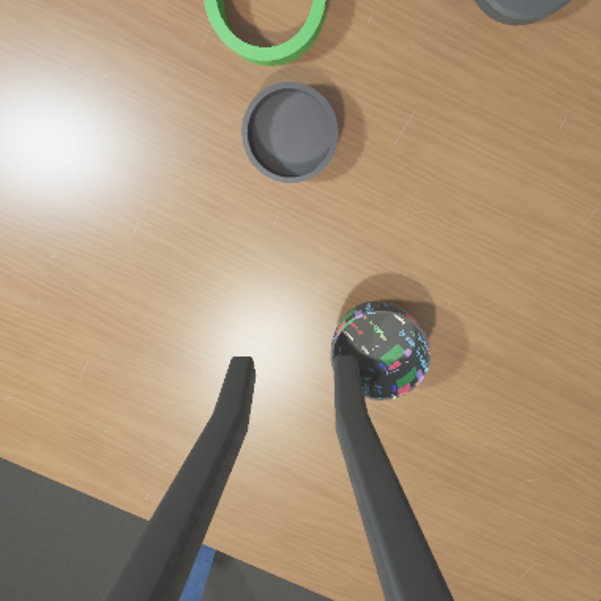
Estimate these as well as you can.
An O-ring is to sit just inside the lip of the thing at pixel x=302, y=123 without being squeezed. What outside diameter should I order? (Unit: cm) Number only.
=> 7.1
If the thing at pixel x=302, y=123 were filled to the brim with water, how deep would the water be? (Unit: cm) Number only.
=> 1.8
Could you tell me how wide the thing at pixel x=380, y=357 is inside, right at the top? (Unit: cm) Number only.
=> 8.6
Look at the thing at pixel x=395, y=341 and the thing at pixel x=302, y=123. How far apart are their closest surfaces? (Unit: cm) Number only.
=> 12.6
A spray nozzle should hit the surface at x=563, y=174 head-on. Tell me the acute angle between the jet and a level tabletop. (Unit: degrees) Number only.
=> 90
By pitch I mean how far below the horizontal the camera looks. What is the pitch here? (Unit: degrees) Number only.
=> 68
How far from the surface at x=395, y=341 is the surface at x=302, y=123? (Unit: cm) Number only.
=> 22.5
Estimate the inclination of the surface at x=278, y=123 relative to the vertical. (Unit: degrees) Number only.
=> 90
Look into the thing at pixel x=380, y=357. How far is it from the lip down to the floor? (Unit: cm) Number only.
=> 3.7
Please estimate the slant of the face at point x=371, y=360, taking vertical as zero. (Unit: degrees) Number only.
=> 90
